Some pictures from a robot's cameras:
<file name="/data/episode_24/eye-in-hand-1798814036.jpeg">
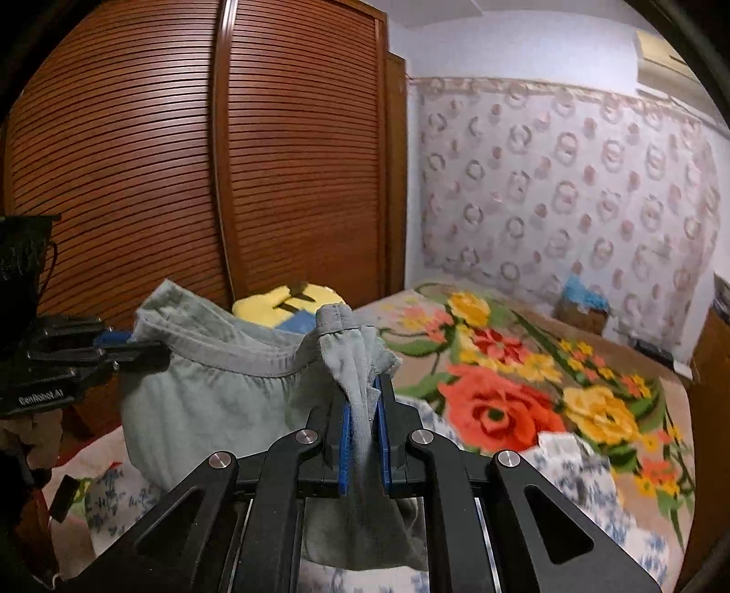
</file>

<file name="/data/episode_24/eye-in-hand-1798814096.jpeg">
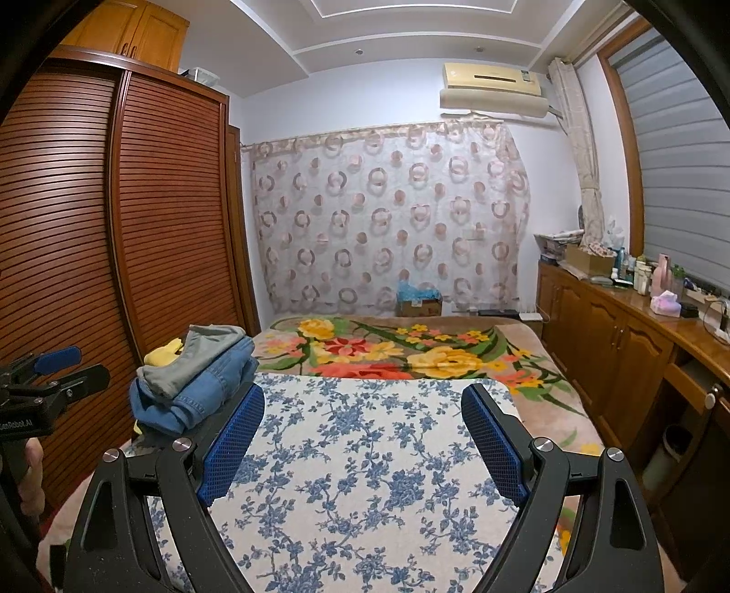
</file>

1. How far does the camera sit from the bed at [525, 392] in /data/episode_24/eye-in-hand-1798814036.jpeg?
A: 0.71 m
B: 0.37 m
A
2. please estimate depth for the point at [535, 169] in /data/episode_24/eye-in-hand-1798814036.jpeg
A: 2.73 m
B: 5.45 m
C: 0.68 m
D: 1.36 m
D
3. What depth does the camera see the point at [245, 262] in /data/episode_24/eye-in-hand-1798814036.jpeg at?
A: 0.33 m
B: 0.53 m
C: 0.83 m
C
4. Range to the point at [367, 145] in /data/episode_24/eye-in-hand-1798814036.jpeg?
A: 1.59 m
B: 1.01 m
B
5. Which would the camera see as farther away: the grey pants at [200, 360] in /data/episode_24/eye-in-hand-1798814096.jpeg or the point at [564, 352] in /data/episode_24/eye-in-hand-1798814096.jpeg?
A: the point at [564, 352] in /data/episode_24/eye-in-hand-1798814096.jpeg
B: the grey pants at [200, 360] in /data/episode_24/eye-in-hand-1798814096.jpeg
A
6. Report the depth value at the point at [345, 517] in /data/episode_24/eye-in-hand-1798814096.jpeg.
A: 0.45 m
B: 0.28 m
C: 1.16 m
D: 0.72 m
B
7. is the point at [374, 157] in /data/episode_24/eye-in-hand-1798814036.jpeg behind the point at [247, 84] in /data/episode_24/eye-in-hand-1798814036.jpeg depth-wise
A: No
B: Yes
B
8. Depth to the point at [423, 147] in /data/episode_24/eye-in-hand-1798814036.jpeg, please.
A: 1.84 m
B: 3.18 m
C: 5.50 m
A
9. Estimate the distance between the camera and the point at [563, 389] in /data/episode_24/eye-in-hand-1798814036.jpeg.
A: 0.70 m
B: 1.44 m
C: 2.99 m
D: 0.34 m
A
